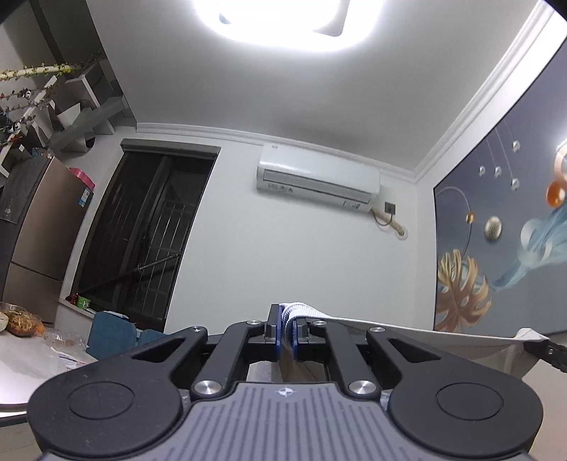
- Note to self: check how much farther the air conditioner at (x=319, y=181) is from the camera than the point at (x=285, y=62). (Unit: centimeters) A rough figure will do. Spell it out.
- Forty-six centimetres
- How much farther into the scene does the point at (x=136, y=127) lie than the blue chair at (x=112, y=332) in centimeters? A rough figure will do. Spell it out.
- Sixty-three centimetres
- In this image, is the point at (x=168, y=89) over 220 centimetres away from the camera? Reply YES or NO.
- NO
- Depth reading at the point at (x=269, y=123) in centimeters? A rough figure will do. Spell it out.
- One hundred seventy-eight centimetres
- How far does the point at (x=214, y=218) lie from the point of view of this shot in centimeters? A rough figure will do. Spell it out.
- One hundred seventy-four centimetres
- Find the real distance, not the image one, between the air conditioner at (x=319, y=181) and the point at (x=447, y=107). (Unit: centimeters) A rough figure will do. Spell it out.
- Ninety-six centimetres
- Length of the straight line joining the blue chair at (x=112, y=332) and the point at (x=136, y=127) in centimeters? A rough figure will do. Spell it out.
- One hundred seventy-seven centimetres
